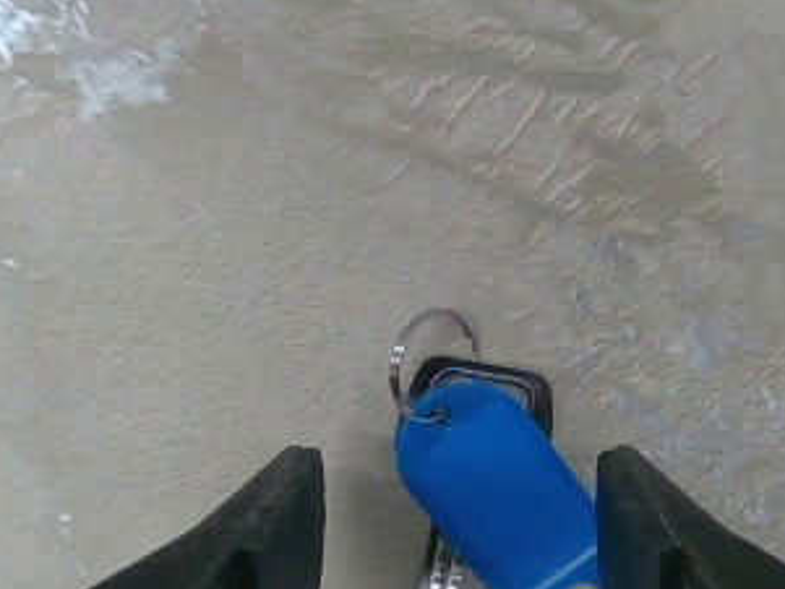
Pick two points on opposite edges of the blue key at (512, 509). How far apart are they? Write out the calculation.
Real span ~ 2.1 cm
Endpoints: (460, 550), (568, 467)
Apparent span = sqrt((568 - 460)**2 + (550 - 467)**2) = 136 px
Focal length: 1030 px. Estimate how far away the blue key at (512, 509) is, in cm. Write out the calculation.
Distance from the camera = focal length * real span / apparent span = 1030 * 2.1 / 136 = 15.9 cm
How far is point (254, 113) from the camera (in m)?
0.155
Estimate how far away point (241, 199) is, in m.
0.157
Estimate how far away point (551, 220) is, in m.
0.160
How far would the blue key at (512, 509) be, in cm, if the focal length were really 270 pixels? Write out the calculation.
Distance from the camera = focal length * real span / apparent span = 270 * 2.1 / 136 = 4.2 cm
